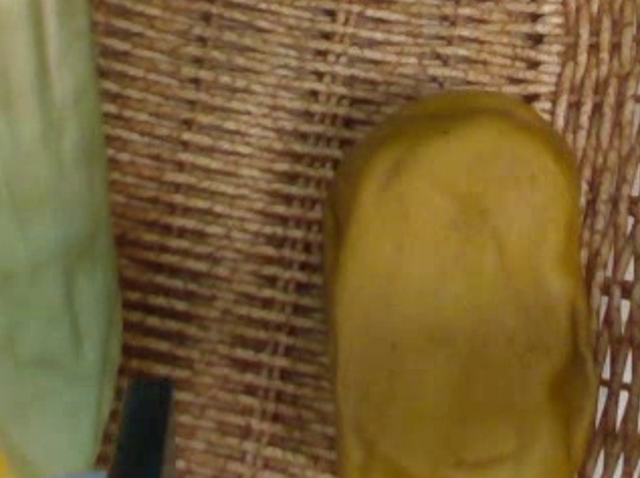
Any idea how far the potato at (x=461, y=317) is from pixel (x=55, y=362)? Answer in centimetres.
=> 8.1
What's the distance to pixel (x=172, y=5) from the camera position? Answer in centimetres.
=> 29.7
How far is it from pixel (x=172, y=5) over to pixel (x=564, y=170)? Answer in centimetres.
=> 10.8
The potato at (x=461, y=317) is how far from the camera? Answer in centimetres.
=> 23.9
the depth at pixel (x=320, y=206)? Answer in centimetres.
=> 29.2
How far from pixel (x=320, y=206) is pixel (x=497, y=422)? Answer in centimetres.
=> 7.6
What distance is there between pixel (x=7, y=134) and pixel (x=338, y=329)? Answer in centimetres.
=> 7.8
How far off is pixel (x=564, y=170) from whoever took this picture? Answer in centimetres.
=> 24.4
